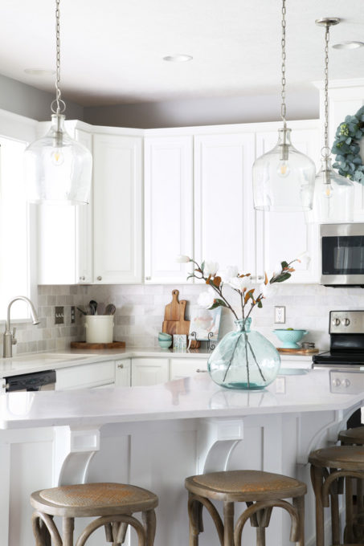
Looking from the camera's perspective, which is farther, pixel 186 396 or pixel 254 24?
pixel 254 24

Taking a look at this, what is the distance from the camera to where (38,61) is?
4770 millimetres

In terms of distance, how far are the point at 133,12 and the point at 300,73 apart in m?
1.52

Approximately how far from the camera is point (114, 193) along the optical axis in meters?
5.56

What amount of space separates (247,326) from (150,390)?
18.6 inches

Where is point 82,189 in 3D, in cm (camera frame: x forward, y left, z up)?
(263, 35, 29)

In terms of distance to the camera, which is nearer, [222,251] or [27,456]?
[27,456]

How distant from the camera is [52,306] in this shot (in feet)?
18.5

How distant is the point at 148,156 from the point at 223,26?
5.32ft

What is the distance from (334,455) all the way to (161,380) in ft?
7.94

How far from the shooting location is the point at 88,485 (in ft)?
8.29

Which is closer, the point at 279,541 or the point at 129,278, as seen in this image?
the point at 279,541

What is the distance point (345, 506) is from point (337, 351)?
1.62 meters

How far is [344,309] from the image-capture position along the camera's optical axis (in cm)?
549

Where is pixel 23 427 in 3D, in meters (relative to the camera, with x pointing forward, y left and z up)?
(2.32, 0.48, -0.47)

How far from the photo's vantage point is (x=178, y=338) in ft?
18.6

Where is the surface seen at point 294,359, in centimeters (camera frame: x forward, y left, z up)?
(505, -75, -58)

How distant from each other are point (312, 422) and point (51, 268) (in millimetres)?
2603

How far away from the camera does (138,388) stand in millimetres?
3143

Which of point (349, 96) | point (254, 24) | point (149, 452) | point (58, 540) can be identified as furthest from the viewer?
point (349, 96)

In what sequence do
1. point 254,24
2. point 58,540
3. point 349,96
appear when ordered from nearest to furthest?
point 58,540, point 254,24, point 349,96

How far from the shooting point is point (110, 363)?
204 inches

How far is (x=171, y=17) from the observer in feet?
13.0
